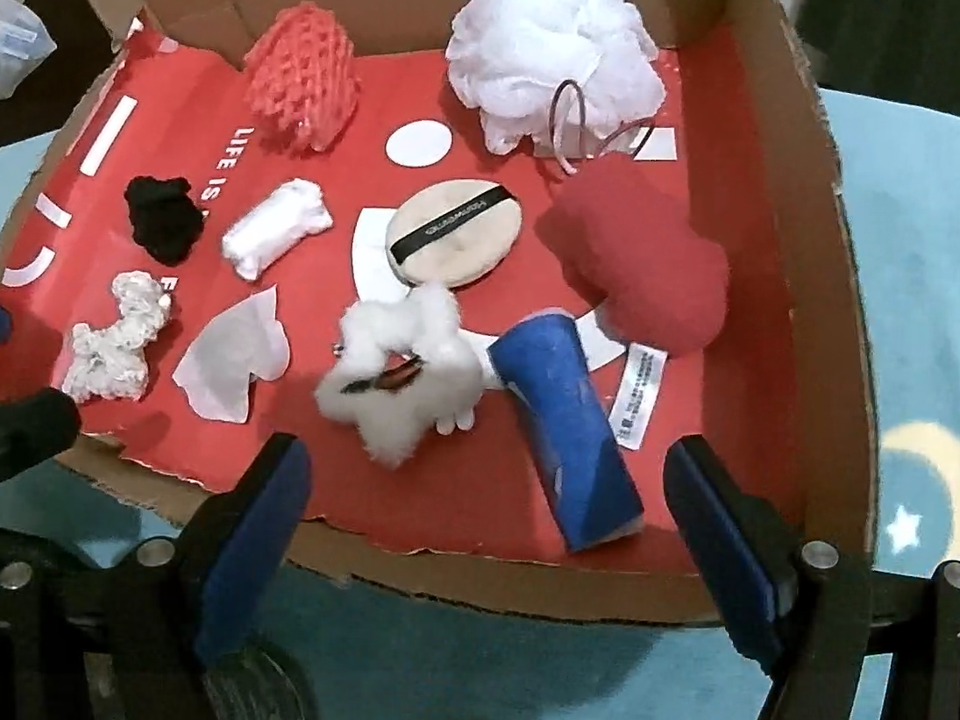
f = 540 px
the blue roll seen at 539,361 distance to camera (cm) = 17
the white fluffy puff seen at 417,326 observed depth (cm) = 18
